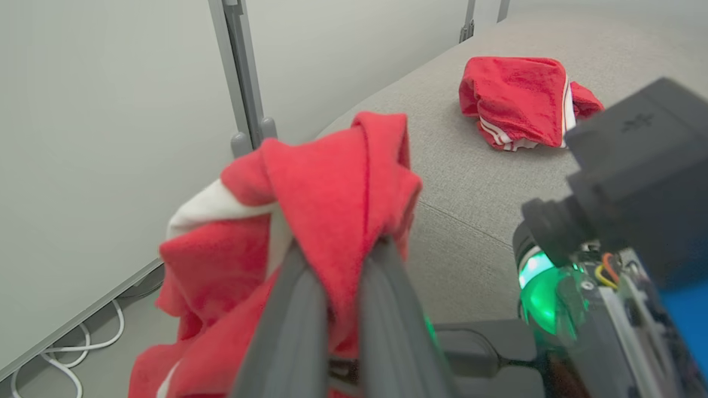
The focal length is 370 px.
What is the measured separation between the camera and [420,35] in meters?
1.211

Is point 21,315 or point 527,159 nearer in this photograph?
point 527,159

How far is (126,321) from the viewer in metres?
0.719

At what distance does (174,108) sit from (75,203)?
0.698 ft

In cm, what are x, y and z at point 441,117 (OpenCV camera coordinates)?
(13.1, -12.1, 53.9)

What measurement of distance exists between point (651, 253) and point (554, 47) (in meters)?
0.825

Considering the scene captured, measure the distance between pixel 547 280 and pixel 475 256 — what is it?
27.6cm

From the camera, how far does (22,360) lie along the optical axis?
0.594 metres

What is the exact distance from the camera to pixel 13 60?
42.4 centimetres

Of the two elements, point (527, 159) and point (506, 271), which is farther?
point (527, 159)

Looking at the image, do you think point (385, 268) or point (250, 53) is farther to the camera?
point (250, 53)

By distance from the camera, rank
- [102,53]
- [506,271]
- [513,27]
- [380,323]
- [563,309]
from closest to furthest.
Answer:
[380,323]
[563,309]
[506,271]
[102,53]
[513,27]

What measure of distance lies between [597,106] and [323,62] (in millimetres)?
605

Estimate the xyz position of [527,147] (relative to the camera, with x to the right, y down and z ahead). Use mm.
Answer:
(222, -66, 463)

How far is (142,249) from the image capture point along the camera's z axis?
0.695 m

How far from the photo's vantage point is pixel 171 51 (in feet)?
1.899

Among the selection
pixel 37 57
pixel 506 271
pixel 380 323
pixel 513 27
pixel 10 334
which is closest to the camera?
pixel 380 323

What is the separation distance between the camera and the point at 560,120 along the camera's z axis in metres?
0.436

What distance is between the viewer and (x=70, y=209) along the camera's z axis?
0.558 m

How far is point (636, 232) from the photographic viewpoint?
2.76 inches

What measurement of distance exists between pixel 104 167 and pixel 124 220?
109mm

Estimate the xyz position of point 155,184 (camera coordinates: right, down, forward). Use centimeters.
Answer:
(-35.7, -2.6, 66.0)

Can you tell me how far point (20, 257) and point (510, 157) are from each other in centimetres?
70.1
